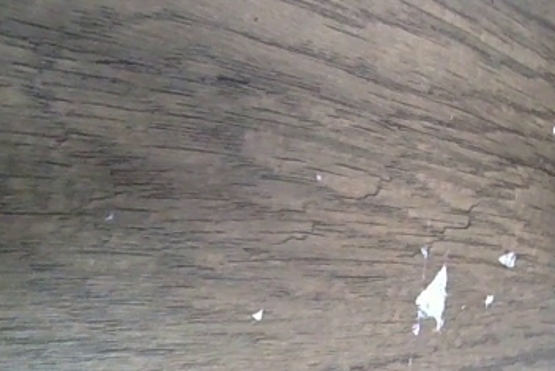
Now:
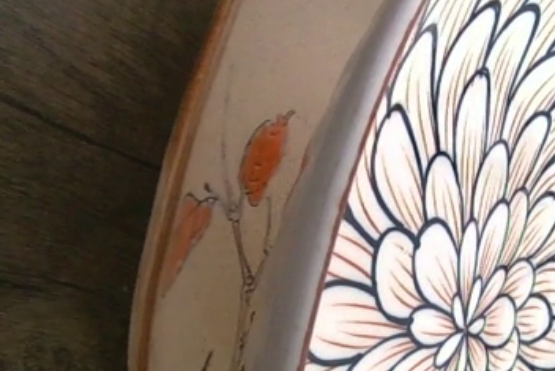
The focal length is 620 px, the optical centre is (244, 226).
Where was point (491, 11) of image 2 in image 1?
out of view
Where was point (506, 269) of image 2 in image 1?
out of view
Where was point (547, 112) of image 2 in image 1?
out of view
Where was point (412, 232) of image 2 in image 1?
out of view
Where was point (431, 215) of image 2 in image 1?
out of view
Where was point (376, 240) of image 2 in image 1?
out of view
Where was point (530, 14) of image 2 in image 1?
out of view
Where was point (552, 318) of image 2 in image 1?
out of view
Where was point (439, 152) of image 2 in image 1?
out of view
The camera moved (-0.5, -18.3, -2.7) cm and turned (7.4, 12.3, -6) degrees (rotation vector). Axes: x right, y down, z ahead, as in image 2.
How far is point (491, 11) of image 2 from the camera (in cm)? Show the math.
Match in image 1: out of view, so can't triangulate
Depth by eye ≈ 13.0 cm
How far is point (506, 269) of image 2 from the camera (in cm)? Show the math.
Match in image 1: out of view, so can't triangulate
Depth by eye ≈ 17.0 cm
